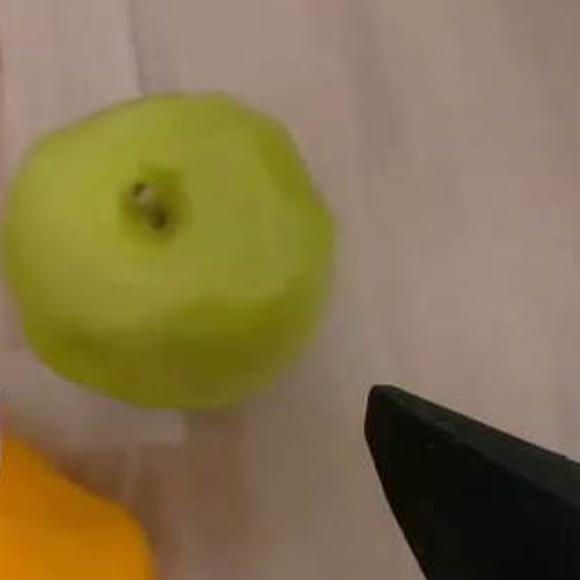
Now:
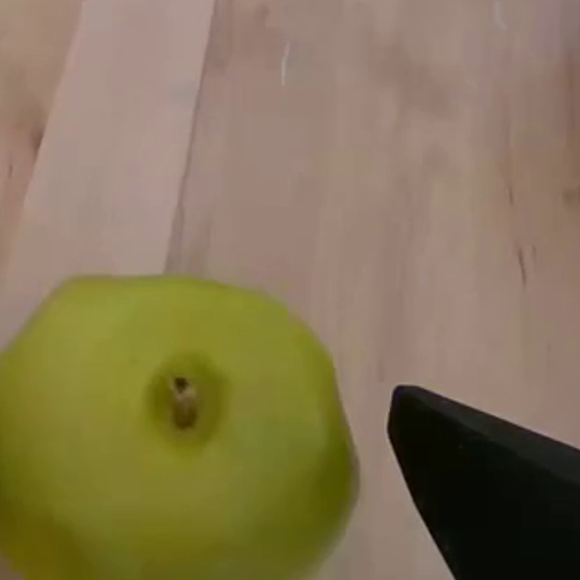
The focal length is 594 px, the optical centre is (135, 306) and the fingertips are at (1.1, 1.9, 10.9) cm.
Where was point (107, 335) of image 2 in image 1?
[83, 174]
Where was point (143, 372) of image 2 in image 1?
[113, 188]
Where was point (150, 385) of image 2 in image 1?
[121, 197]
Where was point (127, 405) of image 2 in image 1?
[106, 219]
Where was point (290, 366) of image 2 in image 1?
[240, 147]
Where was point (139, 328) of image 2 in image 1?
[108, 158]
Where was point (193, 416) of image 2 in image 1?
[163, 215]
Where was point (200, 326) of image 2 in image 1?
[160, 136]
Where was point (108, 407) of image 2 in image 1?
[91, 224]
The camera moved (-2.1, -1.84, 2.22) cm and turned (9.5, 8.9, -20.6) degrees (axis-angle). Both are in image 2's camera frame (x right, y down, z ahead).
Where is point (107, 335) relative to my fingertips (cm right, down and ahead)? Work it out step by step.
In image 1: (83, 174)
Lens distortion: small
Without the rotation = (83, 174) rotated by (-9.5, -8.9, 20.6) degrees = (25, 245)
Shift in y = 245 - 335 = -90 px
Pixels from centre = 245 - 306 = -61 px
Depth = (focal length × move down - pixels from centre × move ahead) / shift = (594 × (-1.84) - (-61) × 2.22) / (-90) = (-1092.96 - (-135.42)) / (-90) = -957.54 / (-90) = 10.6 cm
Right of the camera = (x - centre x) × depth / focal length = (107 - 135) × 10.6 / 594 = -0.5 cm
Down from the camera = (y - centre y) × depth / focal length = (335 - 306) × 10.6 / 594 = 0.5 cm
From the fingertips = (right, down, depth) - fingertips = (-0.5, 0.5, 10.6) - (1.1, 1.9, 10.9) = (-1.6, -1.4, -0.3) cm
Would the fingertips close on that exact spot? maybe
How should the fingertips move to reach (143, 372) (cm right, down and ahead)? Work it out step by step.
In image 1: (113, 188)
Lens distortion: small
Without the rotation = (113, 188) rotated by (-9.5, -8.9, 20.6) degrees = (48, 269)
Shift in y = 269 - 372 = -103 px
Pixels from centre = 269 - 306 = -37 px
Depth = (focal length × move down - pixels from centre × move ahead) / shift = (594 × (-1.84) - (-37) × 2.22) / (-103) = (-1092.96 - (-82.14)) / (-103) = -1010.82 / (-103) = 9.8 cm
Right of the camera = (x - centre x) × depth / focal length = (143 - 135) × 9.8 / 594 = 0.1 cm
Down from the camera = (y - centre y) × depth / focal length = (372 - 306) × 9.8 / 594 = 1.1 cm
From the fingertips = (right, down, depth) - fingertips = (0.1, 1.1, 9.8) - (1.1, 1.9, 10.9) = (-1.0, -0.8, -1.1) cm
Would the fingertips close on that exact spot? maybe
